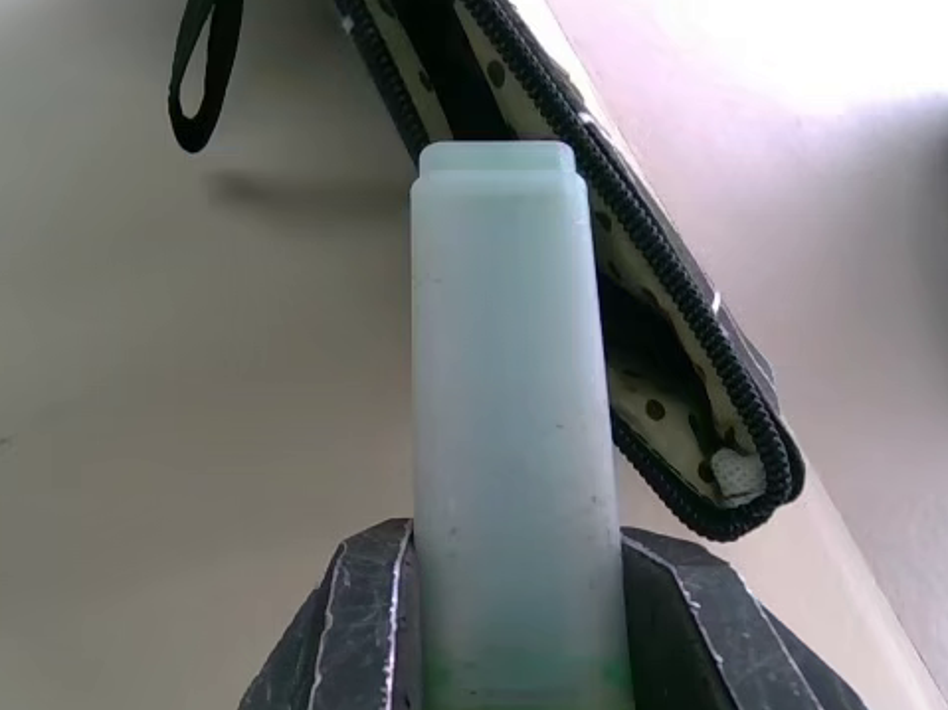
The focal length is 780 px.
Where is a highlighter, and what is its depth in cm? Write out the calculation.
Position in the image: (501, 442)
Endpoints: (414, 541), (620, 538)
Size in pixels = √((620 − 414)² + (541 − 538)²) = 206 px
Physical size ≈ 2.3 cm
Distance from the camera = focal length × physical size / size in pixels = 780 × 2.3 / 206 = 8.7 cm
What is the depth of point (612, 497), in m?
0.089
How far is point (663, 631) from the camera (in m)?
0.076
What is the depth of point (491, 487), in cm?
8.6
